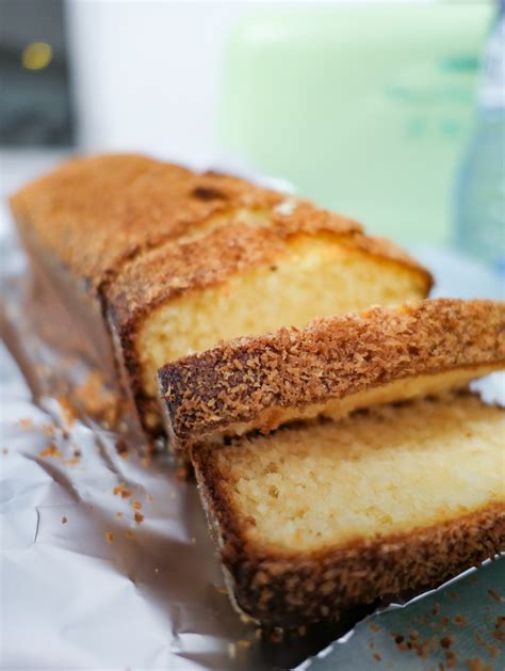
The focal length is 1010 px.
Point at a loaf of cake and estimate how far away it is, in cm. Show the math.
Location: (191, 264)
Edges: (31, 257), (430, 280)
Size in pixels = sqrt((430 - 31)^2 + (280 - 257)^2) = 400 px
Real size ≈ 13.5 cm
Distance from the camera = focal length * real size / size in pixels = 1010 * 13.5 / 400 = 34.1 cm
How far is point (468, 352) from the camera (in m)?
0.302
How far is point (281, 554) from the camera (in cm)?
26.4
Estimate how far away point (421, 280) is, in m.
0.352
